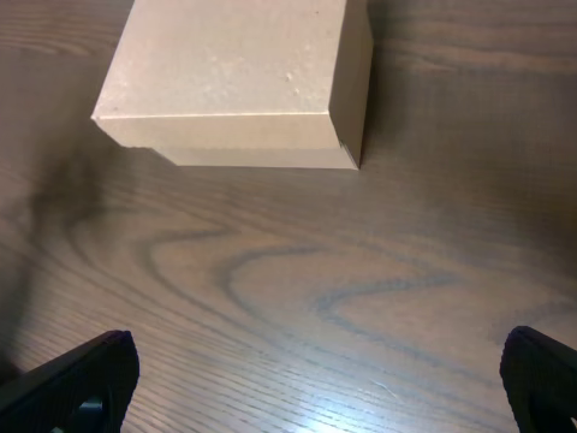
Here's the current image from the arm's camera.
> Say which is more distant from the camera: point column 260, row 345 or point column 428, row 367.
I'd go with point column 260, row 345.
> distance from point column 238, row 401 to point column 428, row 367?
156 millimetres
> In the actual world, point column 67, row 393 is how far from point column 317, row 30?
Close to 256 millimetres.
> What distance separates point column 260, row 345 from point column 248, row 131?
It comes to 176 millimetres.
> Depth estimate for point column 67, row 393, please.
Its depth is about 75 millimetres.
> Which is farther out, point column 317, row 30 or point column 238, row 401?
It would be point column 238, row 401.
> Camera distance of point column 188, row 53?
About 301 millimetres.
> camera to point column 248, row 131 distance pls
Estimated at 281 millimetres.
